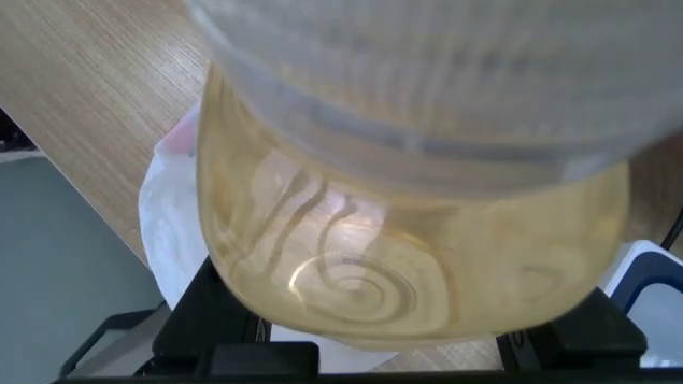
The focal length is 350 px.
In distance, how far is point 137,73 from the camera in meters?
0.296

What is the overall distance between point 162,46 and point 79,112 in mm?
89

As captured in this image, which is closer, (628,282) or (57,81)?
(628,282)

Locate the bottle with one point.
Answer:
(416, 236)

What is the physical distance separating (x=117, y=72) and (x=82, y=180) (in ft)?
0.330

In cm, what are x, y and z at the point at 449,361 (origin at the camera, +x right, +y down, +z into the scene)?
(6.7, 10.7, 21.9)

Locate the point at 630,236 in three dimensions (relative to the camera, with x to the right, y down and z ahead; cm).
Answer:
(20.3, 3.1, 24.3)

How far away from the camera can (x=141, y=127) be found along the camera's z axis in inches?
10.91

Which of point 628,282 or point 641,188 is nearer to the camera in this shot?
point 628,282

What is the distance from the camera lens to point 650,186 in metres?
0.261

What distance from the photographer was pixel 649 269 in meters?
0.173

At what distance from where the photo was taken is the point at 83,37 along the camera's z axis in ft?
1.018

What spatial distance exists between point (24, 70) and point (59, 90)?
43 millimetres

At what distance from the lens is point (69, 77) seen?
0.294m

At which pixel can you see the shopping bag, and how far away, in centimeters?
[169,231], 17.6 centimeters

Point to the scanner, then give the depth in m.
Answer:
(655,280), 0.171 m

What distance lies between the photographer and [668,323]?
16.8 centimetres

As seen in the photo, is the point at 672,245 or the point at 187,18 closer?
the point at 672,245

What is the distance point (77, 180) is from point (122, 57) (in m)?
0.117

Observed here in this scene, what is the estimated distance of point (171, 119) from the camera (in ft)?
0.917
